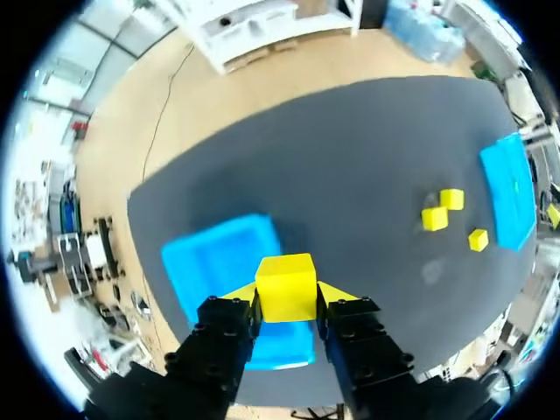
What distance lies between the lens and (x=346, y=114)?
24.9 centimetres

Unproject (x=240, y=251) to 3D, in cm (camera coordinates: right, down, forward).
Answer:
(-7.5, 5.8, 27.6)

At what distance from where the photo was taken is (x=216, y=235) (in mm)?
210

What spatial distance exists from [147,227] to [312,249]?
339 millimetres

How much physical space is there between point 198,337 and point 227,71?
1500 mm

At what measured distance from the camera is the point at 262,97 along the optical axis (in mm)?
999

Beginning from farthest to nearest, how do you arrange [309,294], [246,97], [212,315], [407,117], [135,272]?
[135,272] → [246,97] → [407,117] → [309,294] → [212,315]

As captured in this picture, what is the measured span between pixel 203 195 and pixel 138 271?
171.6 cm

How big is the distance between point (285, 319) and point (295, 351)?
0.176 m

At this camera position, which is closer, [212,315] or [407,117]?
[212,315]

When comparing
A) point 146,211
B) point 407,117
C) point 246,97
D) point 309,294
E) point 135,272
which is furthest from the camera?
point 135,272

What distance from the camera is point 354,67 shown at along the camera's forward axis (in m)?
0.908

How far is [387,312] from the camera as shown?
0.249m

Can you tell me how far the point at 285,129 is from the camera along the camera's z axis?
26.2cm

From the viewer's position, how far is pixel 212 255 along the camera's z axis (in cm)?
28.3

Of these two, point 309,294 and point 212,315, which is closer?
point 212,315

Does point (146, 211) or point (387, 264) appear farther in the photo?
point (146, 211)

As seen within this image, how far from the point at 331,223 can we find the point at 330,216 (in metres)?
0.010

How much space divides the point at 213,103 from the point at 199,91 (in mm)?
220

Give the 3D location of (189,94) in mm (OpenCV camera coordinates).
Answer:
(-771, -933, 1057)

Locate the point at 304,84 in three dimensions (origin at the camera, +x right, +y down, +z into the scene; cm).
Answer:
(10.5, -82.6, 96.3)

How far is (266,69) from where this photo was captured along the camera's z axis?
0.982 metres

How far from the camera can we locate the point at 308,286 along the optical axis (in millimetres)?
120
